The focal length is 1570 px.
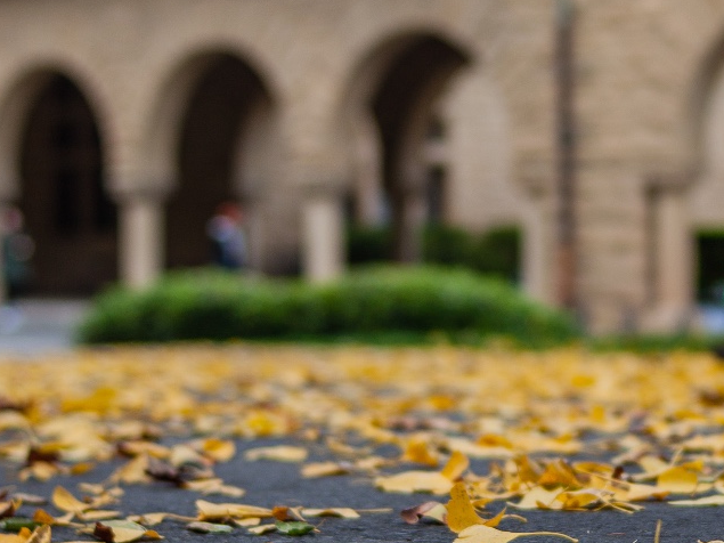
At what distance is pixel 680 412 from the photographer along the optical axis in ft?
19.1

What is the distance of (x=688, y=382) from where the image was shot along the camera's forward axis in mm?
7437

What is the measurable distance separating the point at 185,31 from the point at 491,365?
11.6m

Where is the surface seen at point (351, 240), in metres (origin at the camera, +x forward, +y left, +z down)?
(27.40, 0.14, -0.54)

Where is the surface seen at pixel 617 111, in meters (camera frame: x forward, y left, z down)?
(16.20, -2.66, -1.68)

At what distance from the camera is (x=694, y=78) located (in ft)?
50.9

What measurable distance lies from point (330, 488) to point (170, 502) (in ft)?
1.48

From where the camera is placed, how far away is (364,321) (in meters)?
14.3

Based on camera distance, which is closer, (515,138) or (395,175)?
(515,138)

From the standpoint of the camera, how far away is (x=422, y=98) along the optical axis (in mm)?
25421

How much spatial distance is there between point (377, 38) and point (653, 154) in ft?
13.0

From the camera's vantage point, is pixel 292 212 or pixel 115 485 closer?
pixel 115 485

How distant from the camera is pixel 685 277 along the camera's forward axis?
15.9 m

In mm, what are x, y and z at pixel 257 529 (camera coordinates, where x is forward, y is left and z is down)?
(3913, 244, 625)

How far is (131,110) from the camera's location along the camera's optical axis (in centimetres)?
2101

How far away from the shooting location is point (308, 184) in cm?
1923

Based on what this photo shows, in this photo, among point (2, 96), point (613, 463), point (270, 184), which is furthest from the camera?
point (270, 184)

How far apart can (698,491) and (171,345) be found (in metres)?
10.9

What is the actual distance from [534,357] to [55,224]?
20398 mm

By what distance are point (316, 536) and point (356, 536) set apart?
10 cm

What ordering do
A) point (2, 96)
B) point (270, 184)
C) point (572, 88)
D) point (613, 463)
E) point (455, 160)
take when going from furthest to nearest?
point (455, 160)
point (270, 184)
point (2, 96)
point (572, 88)
point (613, 463)

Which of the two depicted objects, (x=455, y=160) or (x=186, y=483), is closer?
(x=186, y=483)

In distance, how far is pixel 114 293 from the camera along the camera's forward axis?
52.9 ft
